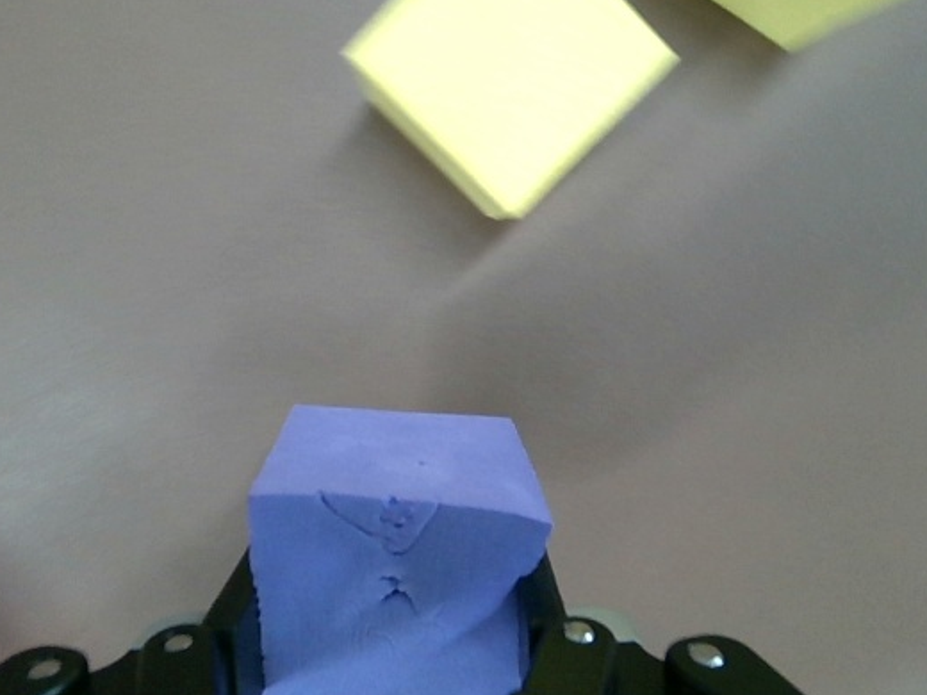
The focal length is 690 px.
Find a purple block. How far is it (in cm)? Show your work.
Location: (398, 523)
Edge pixels: (255, 575), (520, 577)
Apparent size = √((520 − 255)² + (577 − 575)²) = 265 px
Real size ≈ 5.2 cm
Depth = focal length × real size / apparent size = 690 × 5.2 / 265 = 13.5 cm
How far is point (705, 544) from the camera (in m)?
0.263
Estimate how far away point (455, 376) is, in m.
0.252
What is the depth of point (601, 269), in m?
0.248
